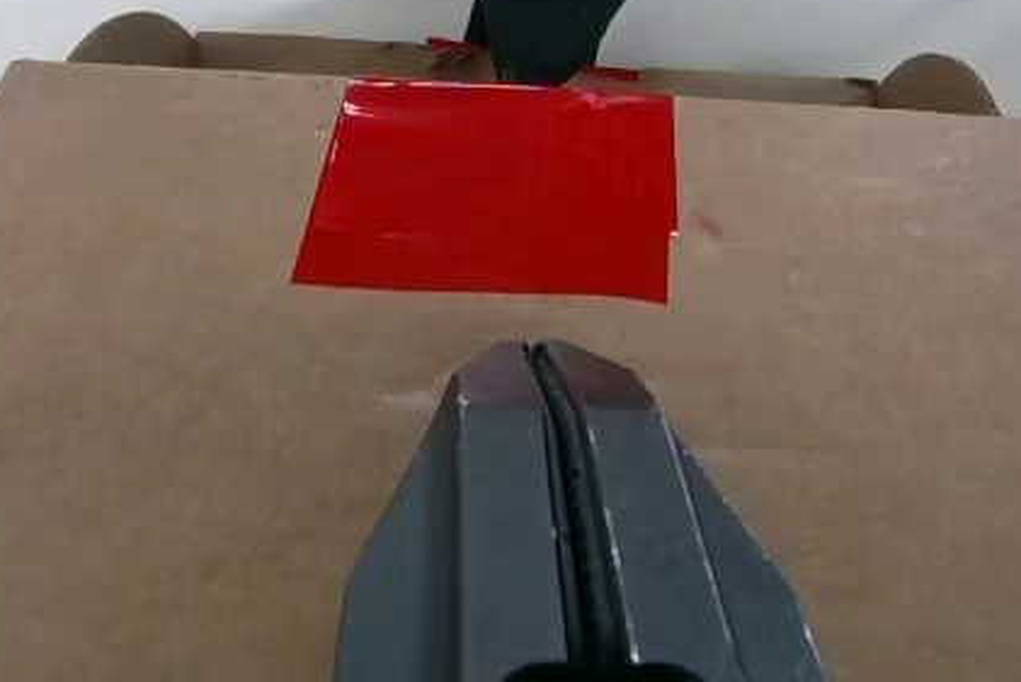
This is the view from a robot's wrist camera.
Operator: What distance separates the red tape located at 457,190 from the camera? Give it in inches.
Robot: About 4.7 inches.
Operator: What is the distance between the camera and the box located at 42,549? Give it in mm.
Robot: Maybe 96 millimetres.
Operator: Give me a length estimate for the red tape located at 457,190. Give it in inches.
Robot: That's around 1.8 inches.
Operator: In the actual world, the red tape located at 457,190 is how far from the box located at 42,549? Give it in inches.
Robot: Somewhere around 2.4 inches.
